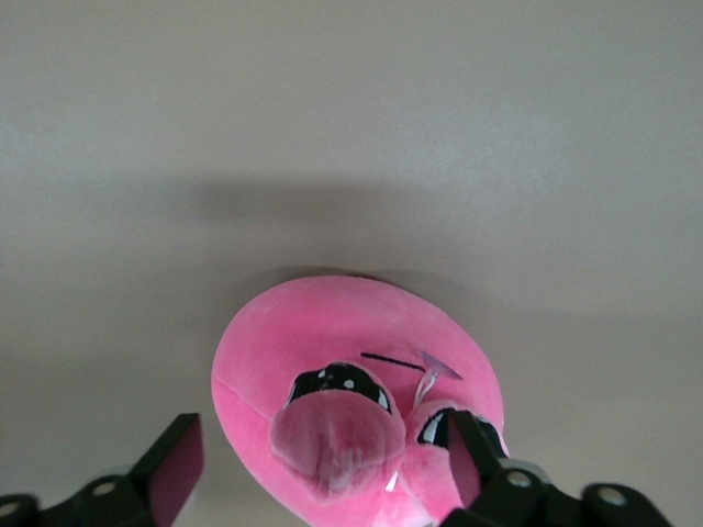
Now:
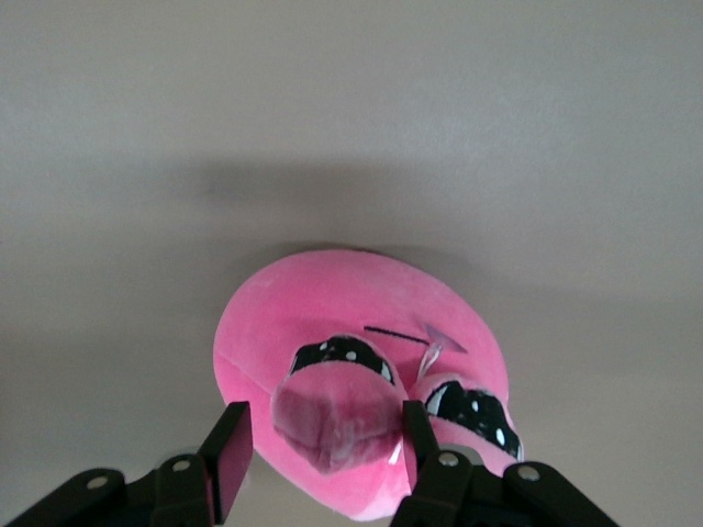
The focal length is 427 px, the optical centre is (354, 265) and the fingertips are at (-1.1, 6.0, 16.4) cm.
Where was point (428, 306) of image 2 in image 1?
[424, 332]
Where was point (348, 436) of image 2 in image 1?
[346, 465]
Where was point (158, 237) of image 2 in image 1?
[157, 260]
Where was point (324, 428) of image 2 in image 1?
[323, 456]
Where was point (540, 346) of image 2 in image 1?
[535, 371]
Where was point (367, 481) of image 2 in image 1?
[364, 508]
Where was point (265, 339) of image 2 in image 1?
[264, 366]
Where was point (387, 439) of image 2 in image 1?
[384, 468]
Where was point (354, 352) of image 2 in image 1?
[351, 381]
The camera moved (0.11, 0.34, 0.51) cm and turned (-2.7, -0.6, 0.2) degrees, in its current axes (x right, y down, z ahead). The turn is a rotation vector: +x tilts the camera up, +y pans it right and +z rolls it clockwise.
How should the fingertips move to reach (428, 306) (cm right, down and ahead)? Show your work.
Same point in image 1: (424, 332)
Lens distortion: small
With the camera's turn undone = (424, 332) rotated by (2.7, 0.6, -0.2) degrees = (428, 311)
Disparity in y = 311 − 306 = 5 px, too small to triangulate
Depth ≈ 23.9 cm
Right of the camera = (x − centre x) × depth / focal length = (428 − 354) × 23.9 / 427 = 4.1 cm
Down from the camera = (y − centre y) × depth / focal length = (306 − 265) × 23.9 / 427 = 2.3 cm
Offset = (right, down, depth) − fingertips = (4.1, 2.3, 23.9) − (-1.1, 6.0, 16.4) = (5.2, -3.7, 7.5) cm
Would the fingertips close on that exact spot? no
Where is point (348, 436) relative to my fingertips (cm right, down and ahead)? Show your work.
Same point in image 1: (346, 465)
Lens distortion: small
With the camera's turn undone = (346, 465) rotated by (2.7, 0.6, -0.2) degrees = (351, 441)
Disparity in y = 441 − 436 = 5 px, too small to triangulate
Depth ≈ 15.8 cm
Right of the camera = (x − centre x) × depth / focal length = (348 − 354) × 15.8 / 427 = -0.2 cm
Down from the camera = (y − centre y) × depth / focal length = (436 − 265) × 15.8 / 427 = 6.3 cm
Offset = (right, down, depth) − fingertips = (-0.2, 6.3, 15.8) − (-1.1, 6.0, 16.4) = (0.9, 0.3, -0.6) cm
Would the fingertips close on that exact spot? yes
